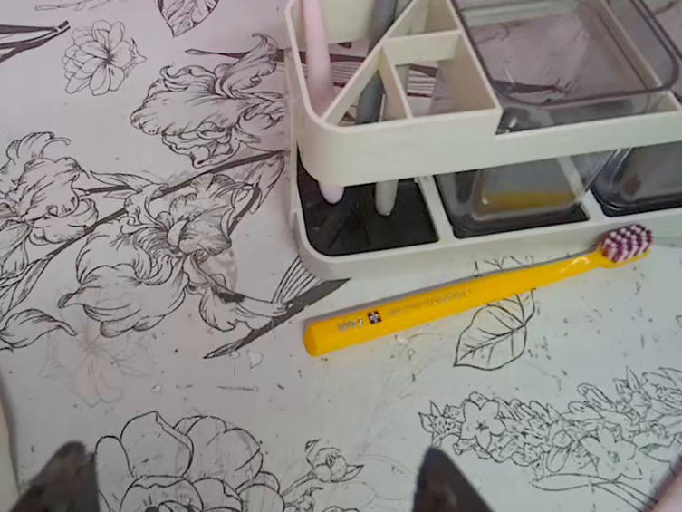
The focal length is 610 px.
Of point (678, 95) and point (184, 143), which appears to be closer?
point (678, 95)

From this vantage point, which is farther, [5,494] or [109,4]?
[109,4]

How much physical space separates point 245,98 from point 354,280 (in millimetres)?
130

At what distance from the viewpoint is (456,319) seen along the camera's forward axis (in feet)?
1.056

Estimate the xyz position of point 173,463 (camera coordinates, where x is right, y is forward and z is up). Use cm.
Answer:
(-7.6, 28.0, -8.3)

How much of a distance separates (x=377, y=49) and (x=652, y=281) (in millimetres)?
190

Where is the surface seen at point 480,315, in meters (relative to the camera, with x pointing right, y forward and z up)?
(0.066, 0.324, -0.024)

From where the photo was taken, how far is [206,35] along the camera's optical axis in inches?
15.40

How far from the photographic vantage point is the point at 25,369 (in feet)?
0.949

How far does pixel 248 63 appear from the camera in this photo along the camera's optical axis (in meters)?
0.383

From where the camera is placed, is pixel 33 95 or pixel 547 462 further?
pixel 33 95

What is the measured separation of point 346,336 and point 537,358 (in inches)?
3.56

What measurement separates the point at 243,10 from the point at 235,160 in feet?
0.404

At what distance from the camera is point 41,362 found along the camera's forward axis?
292 millimetres

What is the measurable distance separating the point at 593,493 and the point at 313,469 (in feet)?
0.382

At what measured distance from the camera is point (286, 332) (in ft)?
1.020

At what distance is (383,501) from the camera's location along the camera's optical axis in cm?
28.3

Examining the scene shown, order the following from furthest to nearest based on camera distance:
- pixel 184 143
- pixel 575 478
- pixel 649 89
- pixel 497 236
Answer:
pixel 184 143 > pixel 497 236 > pixel 575 478 > pixel 649 89

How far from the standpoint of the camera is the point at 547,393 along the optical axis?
12.19 inches

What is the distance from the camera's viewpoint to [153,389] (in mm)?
292

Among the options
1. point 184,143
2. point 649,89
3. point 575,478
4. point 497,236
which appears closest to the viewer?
point 649,89

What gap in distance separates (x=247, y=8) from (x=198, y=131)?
0.107 m

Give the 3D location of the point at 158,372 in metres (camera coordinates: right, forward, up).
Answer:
(-0.089, 0.296, -0.050)
